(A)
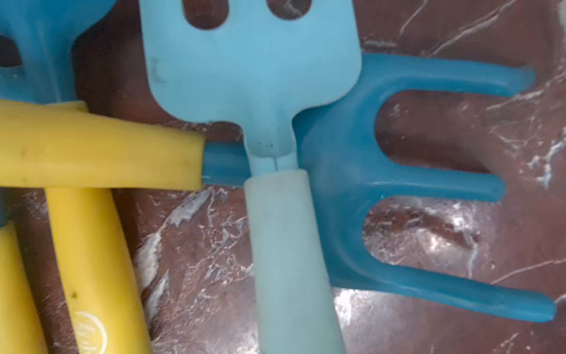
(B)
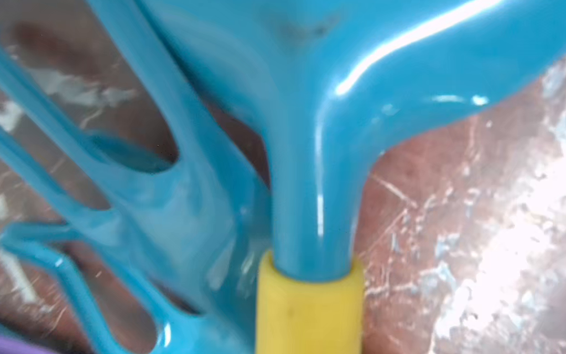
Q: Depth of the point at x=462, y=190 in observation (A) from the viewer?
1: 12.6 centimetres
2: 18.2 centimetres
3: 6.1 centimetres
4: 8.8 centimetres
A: 1
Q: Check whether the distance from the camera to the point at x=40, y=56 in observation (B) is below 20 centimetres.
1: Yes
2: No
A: 1
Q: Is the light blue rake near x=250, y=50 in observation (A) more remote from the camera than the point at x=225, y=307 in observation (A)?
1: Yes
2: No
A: 2
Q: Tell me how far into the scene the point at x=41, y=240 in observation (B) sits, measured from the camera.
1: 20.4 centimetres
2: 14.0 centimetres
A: 2
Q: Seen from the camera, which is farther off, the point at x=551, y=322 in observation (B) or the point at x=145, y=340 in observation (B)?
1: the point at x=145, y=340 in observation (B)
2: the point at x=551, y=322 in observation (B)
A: 1
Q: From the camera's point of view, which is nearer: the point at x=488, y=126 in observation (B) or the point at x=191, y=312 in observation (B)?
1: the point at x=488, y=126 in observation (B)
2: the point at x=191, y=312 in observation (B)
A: 1
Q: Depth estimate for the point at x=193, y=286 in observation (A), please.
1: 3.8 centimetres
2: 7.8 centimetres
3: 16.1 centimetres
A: 3
